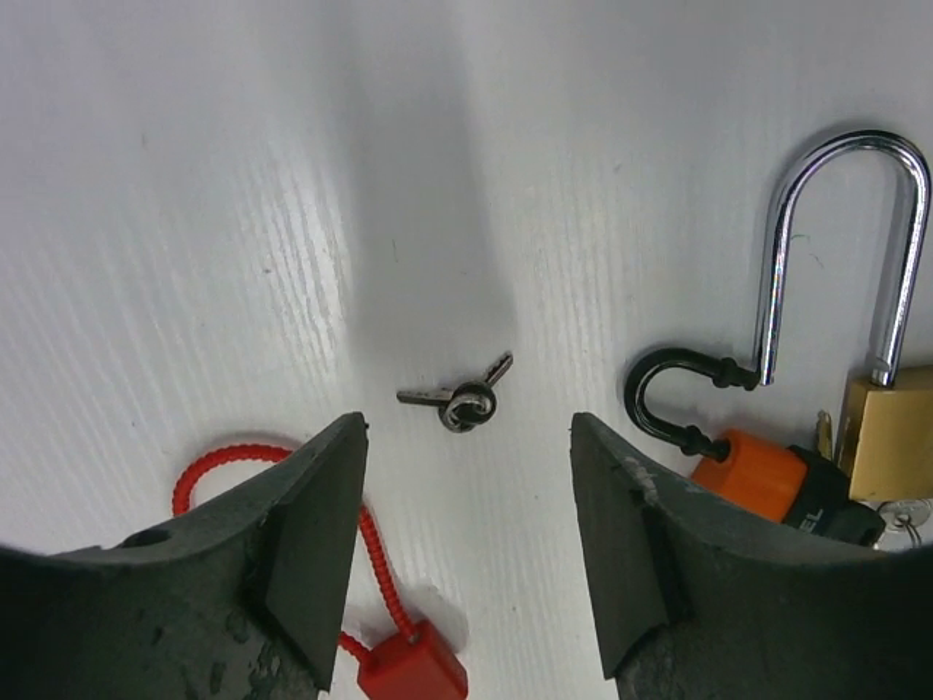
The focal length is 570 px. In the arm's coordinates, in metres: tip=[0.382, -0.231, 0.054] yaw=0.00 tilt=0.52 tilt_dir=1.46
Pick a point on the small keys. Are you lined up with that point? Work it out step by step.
Small keys: pixel (459, 404)
Spot straight below the gripper: (460, 366)
Error right in the image ≈ -0.001 m
Error up in the image ≈ -0.012 m
Image right, in the arm's axes = (cos(yaw), sin(yaw)) = (cos(0.00), sin(0.00)) = (1.000, 0.000)
Image up, in the arm's axes = (-sin(yaw), cos(yaw)) = (0.000, 1.000)
Move = error right × image right + error up × image up = -0.001 × (1.000, 0.000) + (-0.012) × (0.000, 1.000) = (-0.001, -0.012) m
Target = tip + move = (0.382, -0.231) + (-0.001, -0.012) = (0.381, -0.243) m
Length of the move = √((-0.001)² + (-0.012)²) = 0.012 m
Lined up (within 0.02 m)? 0.012 < 0.02, so yes
